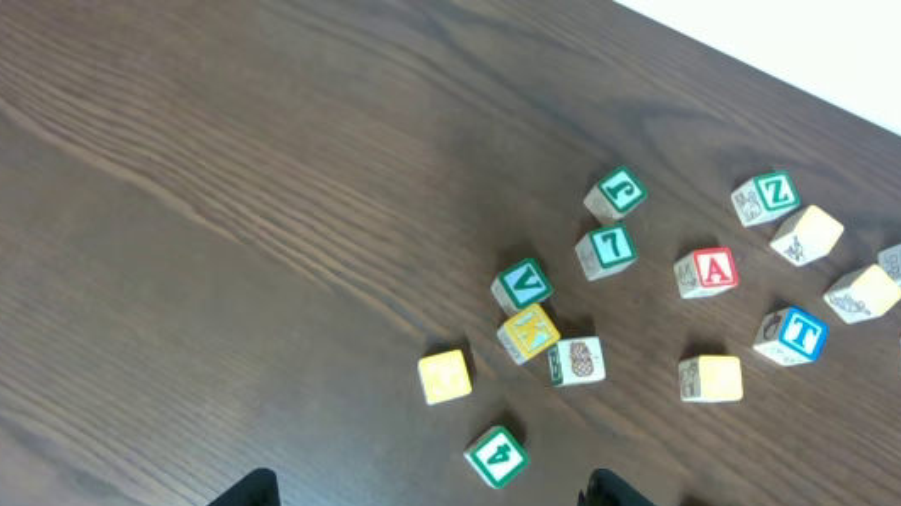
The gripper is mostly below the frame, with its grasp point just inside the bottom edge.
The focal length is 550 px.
Camera view: the yellow cube located at <530, 337> left or right of the gripper?
right
What distance separates the block located at <866, 294> from the camera? [centimeters]
40.1 centimeters
remaining TCP advance to the yellow cube located at <530, 337>? [centimeters]
26.2 centimeters
